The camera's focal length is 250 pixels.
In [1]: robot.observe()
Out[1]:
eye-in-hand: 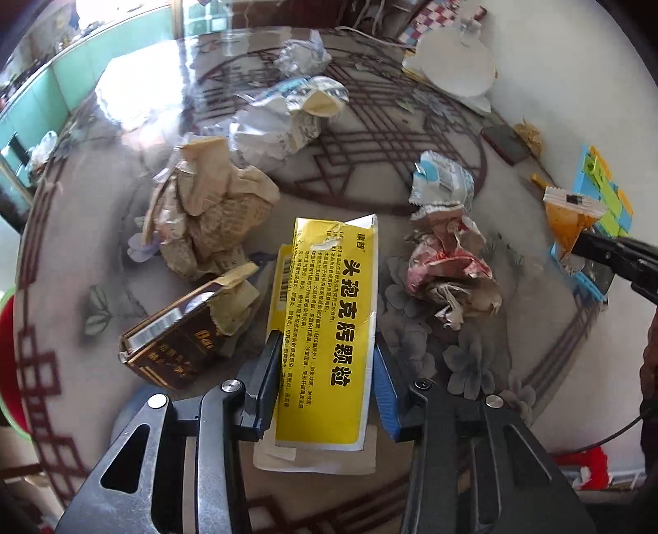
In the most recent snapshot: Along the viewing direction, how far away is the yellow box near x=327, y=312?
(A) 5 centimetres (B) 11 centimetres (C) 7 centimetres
B

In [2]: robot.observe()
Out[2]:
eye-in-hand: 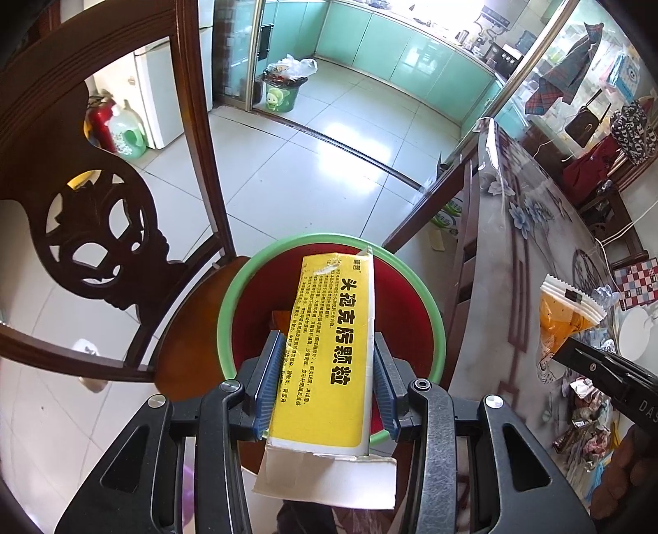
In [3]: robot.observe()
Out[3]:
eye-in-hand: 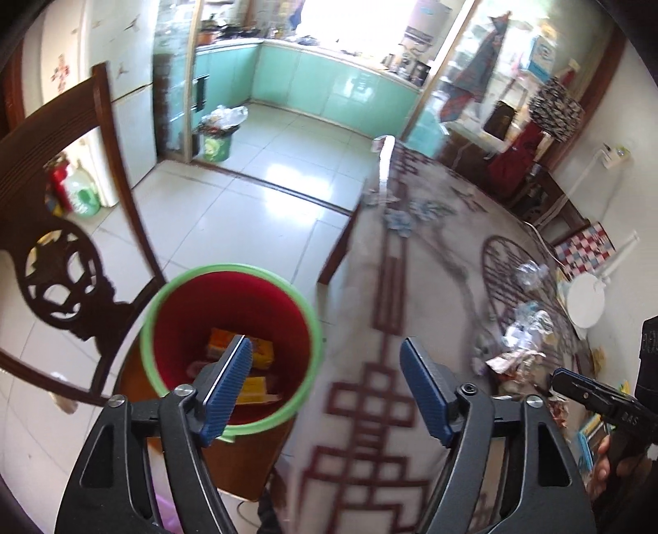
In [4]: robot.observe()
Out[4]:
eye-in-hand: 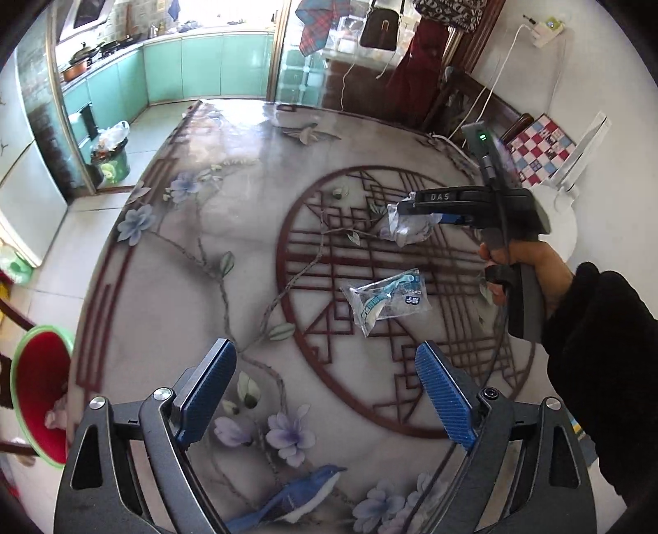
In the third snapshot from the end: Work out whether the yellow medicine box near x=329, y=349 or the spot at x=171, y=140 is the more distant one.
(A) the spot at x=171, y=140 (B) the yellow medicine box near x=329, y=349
A

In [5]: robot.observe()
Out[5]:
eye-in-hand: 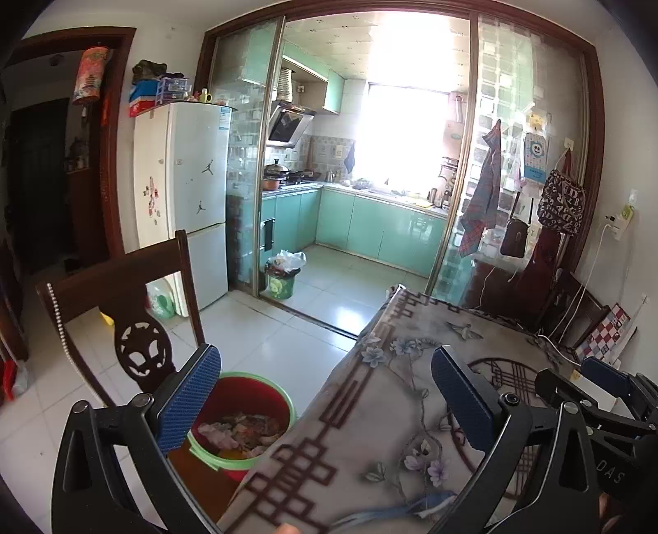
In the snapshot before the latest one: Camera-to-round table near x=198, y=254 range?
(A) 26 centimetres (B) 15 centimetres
A

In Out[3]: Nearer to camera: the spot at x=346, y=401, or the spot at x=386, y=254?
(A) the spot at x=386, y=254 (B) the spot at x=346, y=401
B

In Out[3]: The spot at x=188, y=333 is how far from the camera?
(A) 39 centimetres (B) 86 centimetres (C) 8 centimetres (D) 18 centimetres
A

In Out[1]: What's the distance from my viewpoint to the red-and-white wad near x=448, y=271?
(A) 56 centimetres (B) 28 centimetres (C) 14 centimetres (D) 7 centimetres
C

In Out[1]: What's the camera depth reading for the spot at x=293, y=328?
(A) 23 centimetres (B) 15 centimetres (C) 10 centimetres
C

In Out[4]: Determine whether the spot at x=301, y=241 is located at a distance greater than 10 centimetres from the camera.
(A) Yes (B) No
A

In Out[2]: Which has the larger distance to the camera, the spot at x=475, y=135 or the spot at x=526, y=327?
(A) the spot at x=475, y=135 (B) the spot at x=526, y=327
A

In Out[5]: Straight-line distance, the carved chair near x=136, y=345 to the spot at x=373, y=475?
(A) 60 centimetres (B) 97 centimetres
A

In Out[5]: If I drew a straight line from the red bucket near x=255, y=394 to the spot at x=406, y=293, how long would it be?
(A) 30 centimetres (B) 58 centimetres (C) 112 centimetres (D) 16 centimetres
B

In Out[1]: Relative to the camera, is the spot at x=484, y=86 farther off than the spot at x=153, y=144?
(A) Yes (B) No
A

